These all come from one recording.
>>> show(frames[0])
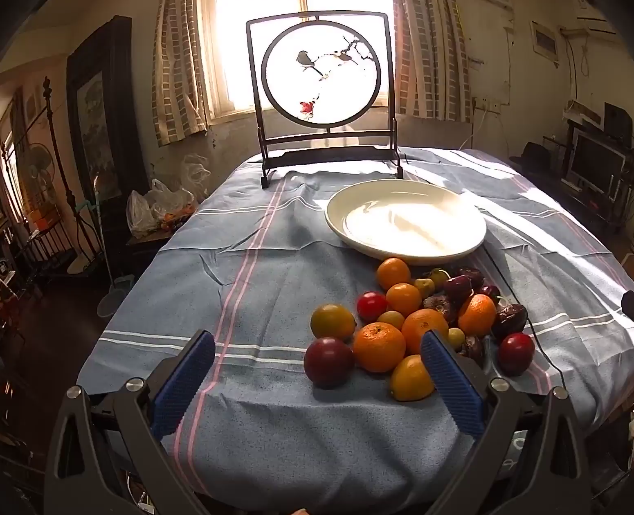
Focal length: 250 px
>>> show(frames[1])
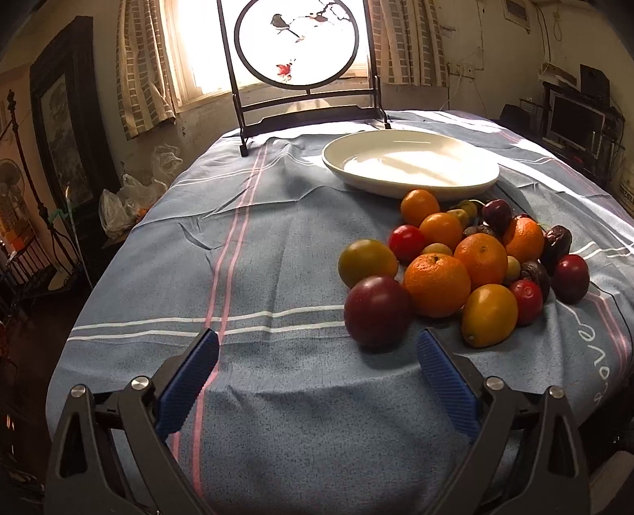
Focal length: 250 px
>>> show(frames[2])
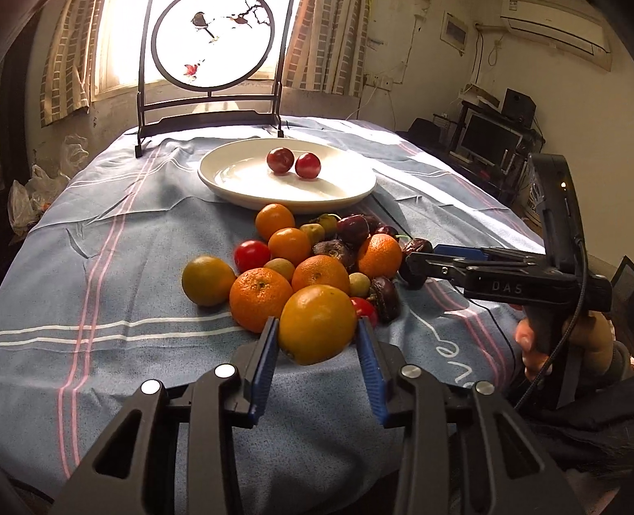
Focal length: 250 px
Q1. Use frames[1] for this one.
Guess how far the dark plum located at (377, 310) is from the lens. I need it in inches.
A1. Looks like 5.0 inches.

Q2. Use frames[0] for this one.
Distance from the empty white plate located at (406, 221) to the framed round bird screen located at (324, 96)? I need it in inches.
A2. Somewhere around 15.5 inches.

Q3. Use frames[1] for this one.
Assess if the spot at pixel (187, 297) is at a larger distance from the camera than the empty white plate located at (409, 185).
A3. No.

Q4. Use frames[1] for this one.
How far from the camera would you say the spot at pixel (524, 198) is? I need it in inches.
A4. Close to 9.6 inches.

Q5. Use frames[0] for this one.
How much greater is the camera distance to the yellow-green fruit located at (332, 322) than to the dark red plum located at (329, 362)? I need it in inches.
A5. The yellow-green fruit located at (332, 322) is farther by 1.4 inches.

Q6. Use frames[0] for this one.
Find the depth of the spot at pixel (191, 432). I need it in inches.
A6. Looks like 5.8 inches.

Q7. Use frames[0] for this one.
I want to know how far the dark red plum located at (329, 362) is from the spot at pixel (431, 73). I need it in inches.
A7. My estimate is 50.0 inches.

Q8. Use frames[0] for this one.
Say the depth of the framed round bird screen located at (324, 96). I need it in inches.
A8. Roughly 21.1 inches.

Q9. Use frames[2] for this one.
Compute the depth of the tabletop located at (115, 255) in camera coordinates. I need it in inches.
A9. It's about 7.8 inches away.

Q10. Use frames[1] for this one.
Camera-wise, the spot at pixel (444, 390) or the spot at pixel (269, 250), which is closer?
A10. It's the spot at pixel (444, 390).

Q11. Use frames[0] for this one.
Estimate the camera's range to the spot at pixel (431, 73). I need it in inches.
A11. Estimated at 33.6 inches.

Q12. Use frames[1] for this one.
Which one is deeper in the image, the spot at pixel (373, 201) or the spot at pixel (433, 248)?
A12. The spot at pixel (373, 201).

